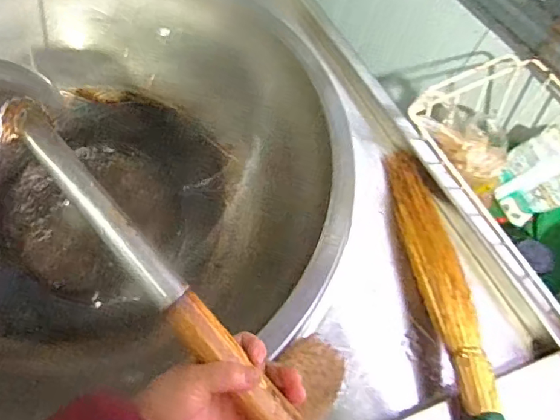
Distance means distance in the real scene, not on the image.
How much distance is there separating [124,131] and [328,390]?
65.4 cm

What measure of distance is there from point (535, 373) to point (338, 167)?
2.623ft

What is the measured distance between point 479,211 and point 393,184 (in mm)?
119

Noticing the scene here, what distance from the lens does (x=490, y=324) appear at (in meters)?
0.757

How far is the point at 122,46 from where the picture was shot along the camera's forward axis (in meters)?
0.967

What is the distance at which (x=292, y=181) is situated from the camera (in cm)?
82.1

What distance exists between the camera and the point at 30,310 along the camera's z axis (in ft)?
2.651

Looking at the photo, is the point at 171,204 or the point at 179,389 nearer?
the point at 179,389

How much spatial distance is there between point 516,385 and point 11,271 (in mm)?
1134

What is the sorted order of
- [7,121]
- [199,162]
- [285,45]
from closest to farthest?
[7,121], [285,45], [199,162]

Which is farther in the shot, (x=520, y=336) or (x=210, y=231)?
(x=210, y=231)

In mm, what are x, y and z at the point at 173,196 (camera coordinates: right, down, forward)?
(-216, -28, 936)

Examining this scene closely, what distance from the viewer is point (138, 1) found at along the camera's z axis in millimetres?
930

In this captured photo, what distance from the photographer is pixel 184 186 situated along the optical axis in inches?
36.77

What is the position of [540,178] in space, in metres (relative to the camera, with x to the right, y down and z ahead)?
(0.394, -0.058, 0.854)

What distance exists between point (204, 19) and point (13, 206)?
0.535 meters

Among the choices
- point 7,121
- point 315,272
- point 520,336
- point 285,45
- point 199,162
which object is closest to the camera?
point 7,121

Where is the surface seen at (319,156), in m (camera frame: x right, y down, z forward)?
(0.055, -0.090, 0.794)

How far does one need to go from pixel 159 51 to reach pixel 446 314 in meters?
0.710

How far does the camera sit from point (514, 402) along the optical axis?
4.203 ft

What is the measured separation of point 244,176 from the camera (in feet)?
2.886

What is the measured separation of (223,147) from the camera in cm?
92.2

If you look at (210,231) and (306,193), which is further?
(210,231)
